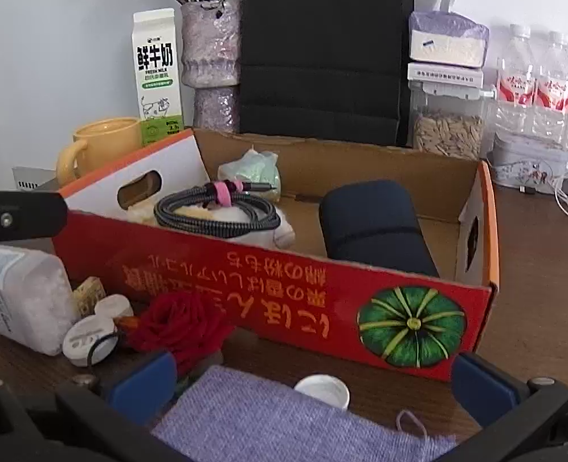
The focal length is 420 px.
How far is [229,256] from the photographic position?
0.240m

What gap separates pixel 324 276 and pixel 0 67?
136.9 cm

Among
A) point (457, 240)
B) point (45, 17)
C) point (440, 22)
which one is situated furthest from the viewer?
point (45, 17)

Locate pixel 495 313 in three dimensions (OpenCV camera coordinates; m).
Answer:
(0.155, 0.059, 0.280)

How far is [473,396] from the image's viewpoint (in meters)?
0.104

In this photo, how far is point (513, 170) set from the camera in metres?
0.499

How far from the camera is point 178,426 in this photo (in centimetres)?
17.2

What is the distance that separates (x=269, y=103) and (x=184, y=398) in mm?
535

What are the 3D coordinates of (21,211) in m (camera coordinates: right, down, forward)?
(-0.101, -0.009, 0.140)

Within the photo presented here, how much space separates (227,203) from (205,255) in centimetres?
9.1

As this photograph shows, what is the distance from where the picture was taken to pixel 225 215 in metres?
0.316

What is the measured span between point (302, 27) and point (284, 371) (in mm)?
506

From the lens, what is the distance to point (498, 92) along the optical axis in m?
0.537

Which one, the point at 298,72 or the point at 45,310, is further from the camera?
the point at 298,72

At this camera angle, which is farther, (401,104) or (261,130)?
(261,130)

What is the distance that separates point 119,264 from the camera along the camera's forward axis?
286 mm

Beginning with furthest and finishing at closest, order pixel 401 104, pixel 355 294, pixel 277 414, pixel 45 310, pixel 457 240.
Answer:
pixel 401 104 → pixel 457 240 → pixel 45 310 → pixel 355 294 → pixel 277 414

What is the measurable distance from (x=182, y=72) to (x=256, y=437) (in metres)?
0.635

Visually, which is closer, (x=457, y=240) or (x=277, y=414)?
(x=277, y=414)

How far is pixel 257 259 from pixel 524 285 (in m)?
0.228

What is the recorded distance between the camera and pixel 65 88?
96.7 centimetres

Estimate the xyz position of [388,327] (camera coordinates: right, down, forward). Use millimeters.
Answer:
(56, 52, 220)

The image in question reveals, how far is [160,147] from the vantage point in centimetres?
43.3
